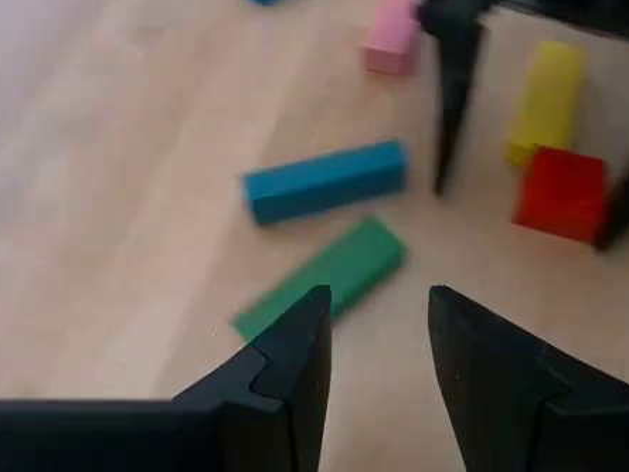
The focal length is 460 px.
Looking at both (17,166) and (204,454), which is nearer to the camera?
(204,454)

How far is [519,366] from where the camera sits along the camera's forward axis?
6.6 cm

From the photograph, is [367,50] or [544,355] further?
[367,50]

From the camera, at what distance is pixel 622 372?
6.78 inches

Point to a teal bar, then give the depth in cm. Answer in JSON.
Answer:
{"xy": [325, 182], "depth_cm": 19.9}

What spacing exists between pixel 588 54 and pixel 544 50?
0.118 ft

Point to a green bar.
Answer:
(323, 279)

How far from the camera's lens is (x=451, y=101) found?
182 mm

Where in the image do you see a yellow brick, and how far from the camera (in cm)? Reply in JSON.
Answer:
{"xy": [546, 101], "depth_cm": 21.9}

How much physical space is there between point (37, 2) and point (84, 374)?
25.8 centimetres

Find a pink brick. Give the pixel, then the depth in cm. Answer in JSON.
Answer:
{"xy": [394, 37], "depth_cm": 24.6}

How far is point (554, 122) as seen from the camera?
0.213m

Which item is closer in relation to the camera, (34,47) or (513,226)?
(513,226)

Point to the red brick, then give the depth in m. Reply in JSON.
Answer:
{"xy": [561, 197], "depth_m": 0.189}

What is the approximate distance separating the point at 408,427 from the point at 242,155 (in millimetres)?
149

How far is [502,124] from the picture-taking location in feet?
0.759

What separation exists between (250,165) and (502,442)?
18.7 cm

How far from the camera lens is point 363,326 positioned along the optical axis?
0.624 ft

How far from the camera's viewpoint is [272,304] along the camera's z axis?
0.183 metres

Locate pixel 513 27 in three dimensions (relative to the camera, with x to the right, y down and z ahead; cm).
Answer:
(11.7, -12.2, 26.2)

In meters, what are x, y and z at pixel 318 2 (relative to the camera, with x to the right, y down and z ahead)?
(0.002, -0.147, 0.286)

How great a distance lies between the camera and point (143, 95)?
0.857 feet
